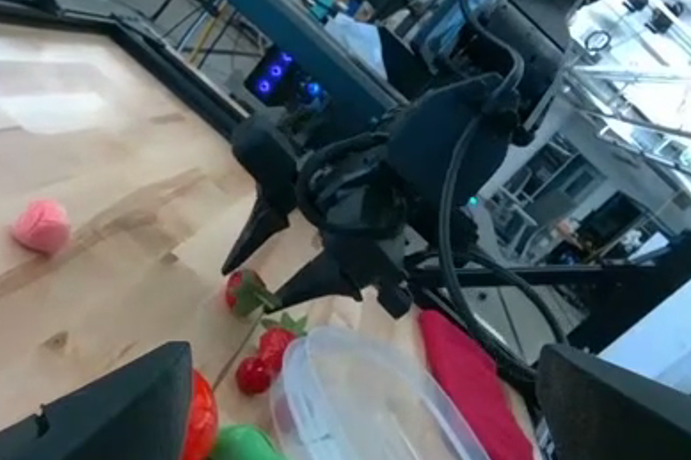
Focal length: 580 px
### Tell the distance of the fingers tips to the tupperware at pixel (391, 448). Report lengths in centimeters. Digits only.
38.4

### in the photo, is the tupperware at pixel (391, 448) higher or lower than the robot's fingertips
lower

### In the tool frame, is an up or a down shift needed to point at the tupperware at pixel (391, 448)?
down

